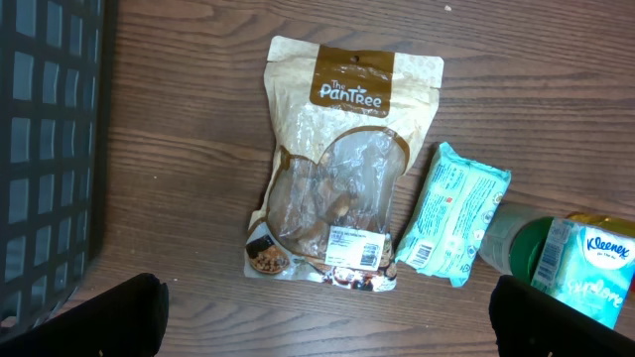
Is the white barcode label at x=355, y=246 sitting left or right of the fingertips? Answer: Right for the white barcode label at x=355, y=246.
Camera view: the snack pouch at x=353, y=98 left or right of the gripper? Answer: The answer is right.
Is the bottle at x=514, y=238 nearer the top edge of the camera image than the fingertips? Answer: Yes.
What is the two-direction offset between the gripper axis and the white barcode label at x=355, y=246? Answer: Shift 0.033m right and 0.107m down.
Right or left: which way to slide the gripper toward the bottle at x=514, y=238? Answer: Right, I think.
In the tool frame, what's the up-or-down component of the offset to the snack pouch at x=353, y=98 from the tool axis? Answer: 0.012m up.
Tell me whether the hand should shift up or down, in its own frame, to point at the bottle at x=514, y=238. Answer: Move down.
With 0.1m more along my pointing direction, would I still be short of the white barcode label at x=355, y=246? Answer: yes
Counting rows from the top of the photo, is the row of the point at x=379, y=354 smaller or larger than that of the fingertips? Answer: The row number is larger for the point at x=379, y=354.
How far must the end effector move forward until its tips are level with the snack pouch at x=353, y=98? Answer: Close to 0.209m.
